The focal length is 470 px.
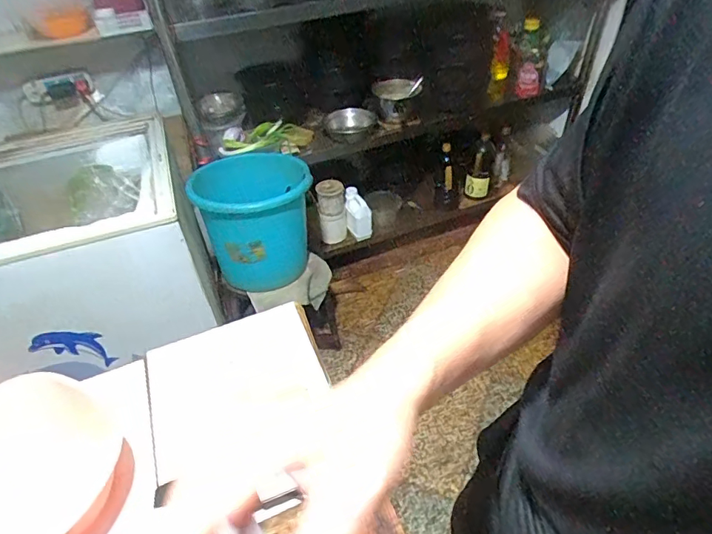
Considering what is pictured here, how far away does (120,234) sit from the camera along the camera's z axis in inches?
42.42

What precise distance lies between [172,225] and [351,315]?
0.876m

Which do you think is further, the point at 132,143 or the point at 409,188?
the point at 409,188

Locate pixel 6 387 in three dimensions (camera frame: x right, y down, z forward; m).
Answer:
(-0.505, 0.174, 0.685)

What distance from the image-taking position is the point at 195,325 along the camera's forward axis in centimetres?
133.4

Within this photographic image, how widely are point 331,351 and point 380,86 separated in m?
0.970

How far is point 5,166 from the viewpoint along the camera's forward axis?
149.4cm

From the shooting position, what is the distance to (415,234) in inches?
81.25

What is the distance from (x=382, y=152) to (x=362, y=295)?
1.822 feet

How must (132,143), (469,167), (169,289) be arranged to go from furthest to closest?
(469,167) > (132,143) > (169,289)

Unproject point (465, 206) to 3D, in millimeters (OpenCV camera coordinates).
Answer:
(473, -261, 2053)

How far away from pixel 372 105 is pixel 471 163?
0.497m

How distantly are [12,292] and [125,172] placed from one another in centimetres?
58.7

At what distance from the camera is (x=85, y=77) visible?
1661mm

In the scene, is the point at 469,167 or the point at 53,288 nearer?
the point at 53,288

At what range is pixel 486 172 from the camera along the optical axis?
6.370 ft

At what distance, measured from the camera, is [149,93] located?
5.750 ft

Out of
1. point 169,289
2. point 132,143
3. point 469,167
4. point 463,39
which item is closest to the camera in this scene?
point 169,289

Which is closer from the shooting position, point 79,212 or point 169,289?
point 169,289

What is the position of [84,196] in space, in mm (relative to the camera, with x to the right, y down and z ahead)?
(-903, -235, 1574)

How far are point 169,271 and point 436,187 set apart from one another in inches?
47.90

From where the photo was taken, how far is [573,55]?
1.744 m

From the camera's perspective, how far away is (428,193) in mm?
2020
